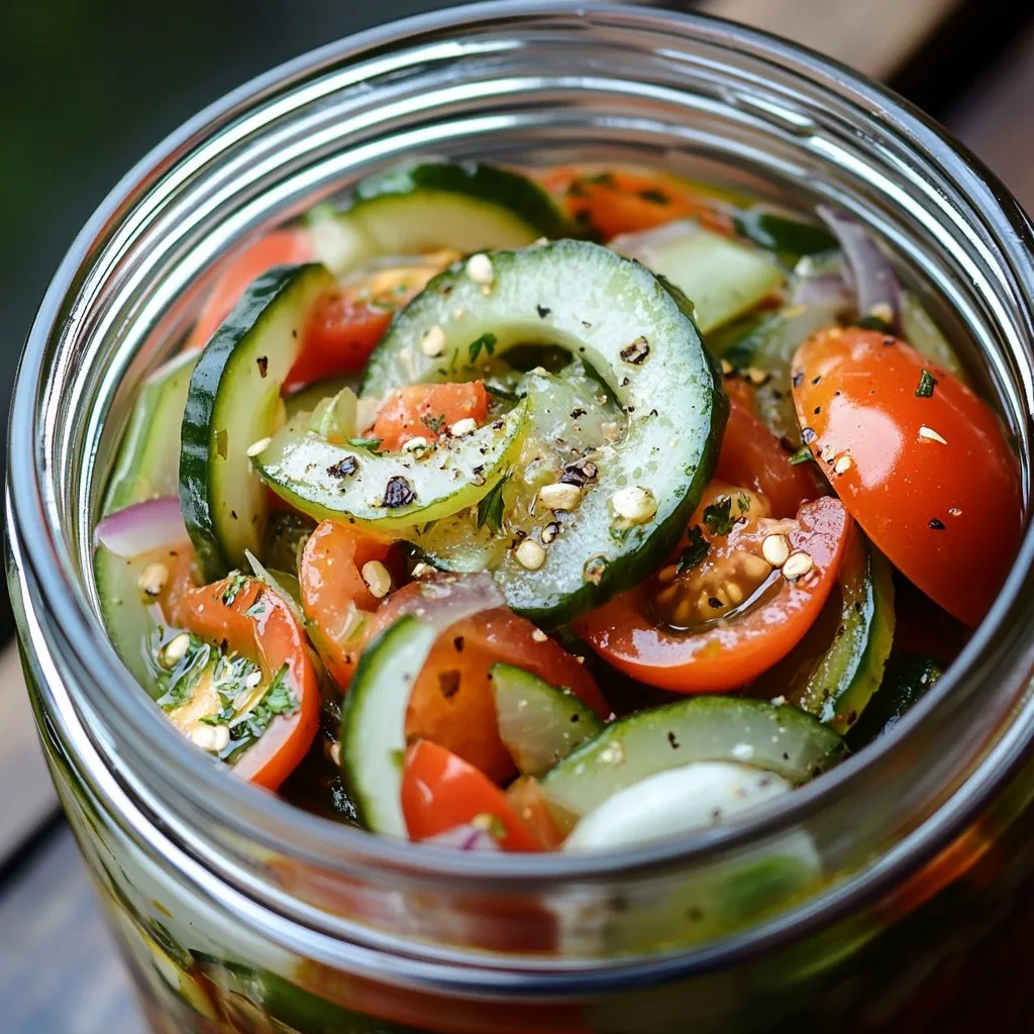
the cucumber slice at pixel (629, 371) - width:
34mm
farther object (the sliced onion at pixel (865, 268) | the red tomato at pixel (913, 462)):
the sliced onion
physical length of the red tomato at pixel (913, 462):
31mm
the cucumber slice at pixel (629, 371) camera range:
202mm
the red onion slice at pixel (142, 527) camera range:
213mm
